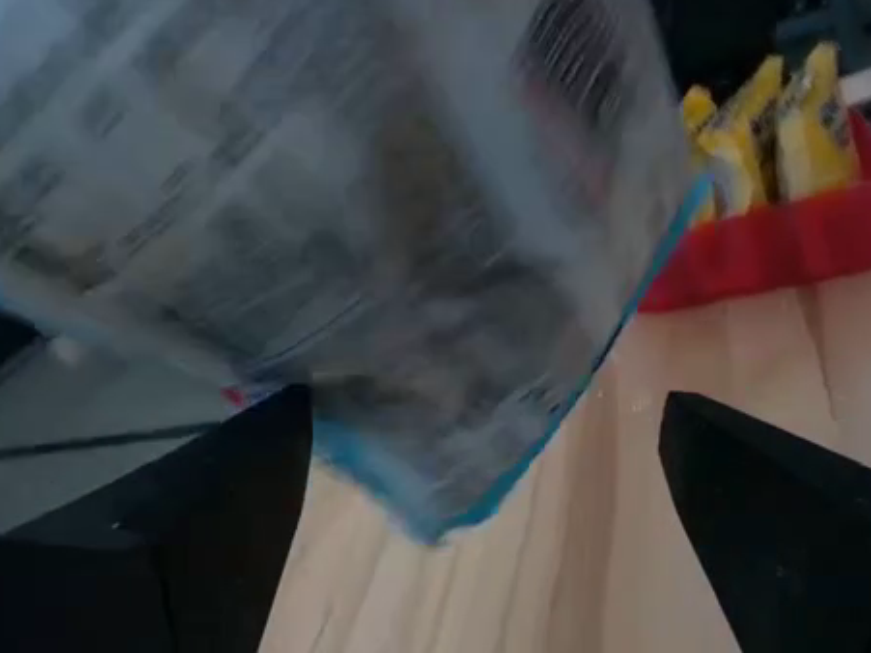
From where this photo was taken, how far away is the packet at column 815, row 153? 15.7 in
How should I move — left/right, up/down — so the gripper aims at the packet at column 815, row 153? Right: 9.1 in, up: 0.6 in
